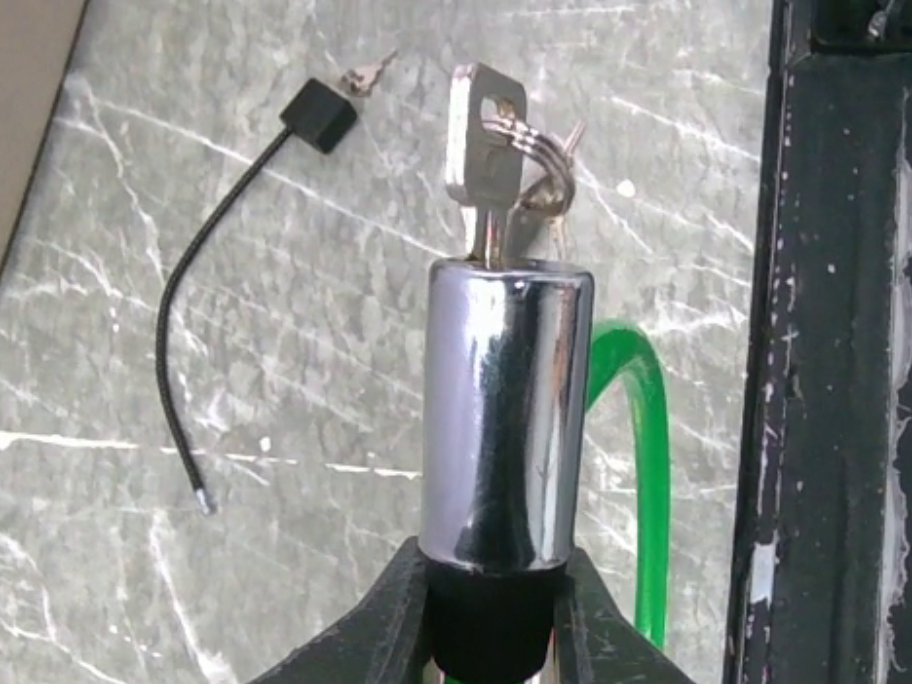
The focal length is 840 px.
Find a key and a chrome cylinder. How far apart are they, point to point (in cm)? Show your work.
Key: at (484, 164), depth ~ 10.2 cm
Chrome cylinder: at (505, 359), depth ~ 10.4 cm
Offset in the image plane ~ 2.3 cm
Depth offset = 10.4 - 10.2 = 0.2 cm
Straight-line distance = sqrt(offset in the image plane**2 + depth offset**2) = sqrt(2.3**2 + 0.2**2) = 2.3 cm
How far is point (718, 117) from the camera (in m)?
0.472
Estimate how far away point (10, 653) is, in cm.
45.5
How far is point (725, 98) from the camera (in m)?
0.474
